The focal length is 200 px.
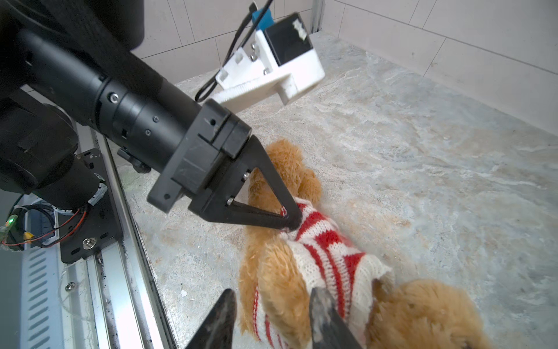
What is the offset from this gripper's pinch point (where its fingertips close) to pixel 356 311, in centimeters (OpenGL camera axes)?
(5.4, -1.9, -2.3)

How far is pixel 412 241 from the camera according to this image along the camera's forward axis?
271 millimetres

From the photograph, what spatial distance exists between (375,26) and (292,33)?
2.038 ft

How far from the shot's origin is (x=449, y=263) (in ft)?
0.834

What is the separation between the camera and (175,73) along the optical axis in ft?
1.836

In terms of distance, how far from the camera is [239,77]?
0.147 m

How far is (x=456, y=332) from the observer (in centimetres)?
11.4

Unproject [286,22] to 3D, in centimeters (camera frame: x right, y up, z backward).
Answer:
(1.2, 10.5, -13.3)

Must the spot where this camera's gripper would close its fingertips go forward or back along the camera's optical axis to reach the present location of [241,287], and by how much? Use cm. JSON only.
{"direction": "forward", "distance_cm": 5.4}

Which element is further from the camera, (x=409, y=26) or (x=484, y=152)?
(x=409, y=26)

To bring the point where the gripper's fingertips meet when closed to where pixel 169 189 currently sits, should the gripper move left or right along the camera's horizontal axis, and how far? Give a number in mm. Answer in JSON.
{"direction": "left", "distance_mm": 53}

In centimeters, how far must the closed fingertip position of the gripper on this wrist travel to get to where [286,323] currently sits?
2.4

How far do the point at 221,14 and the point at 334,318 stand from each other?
694 mm

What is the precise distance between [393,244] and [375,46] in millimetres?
586

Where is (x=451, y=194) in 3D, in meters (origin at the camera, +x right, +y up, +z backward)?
(0.290, -0.010, -0.310)

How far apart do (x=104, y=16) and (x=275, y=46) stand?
0.303 feet

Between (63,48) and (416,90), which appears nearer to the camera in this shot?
(63,48)

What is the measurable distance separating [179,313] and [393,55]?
752mm

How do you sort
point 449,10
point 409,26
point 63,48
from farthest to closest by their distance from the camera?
point 409,26
point 449,10
point 63,48

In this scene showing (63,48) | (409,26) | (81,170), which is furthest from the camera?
(409,26)

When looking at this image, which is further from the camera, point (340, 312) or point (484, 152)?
point (484, 152)

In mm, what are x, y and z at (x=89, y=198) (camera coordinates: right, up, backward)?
(-268, -14, -295)

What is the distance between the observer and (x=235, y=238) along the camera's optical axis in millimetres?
279

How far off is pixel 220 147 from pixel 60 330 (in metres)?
0.291

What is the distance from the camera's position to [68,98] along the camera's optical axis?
0.390 feet

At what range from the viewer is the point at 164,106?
0.405 ft

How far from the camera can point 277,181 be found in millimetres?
151
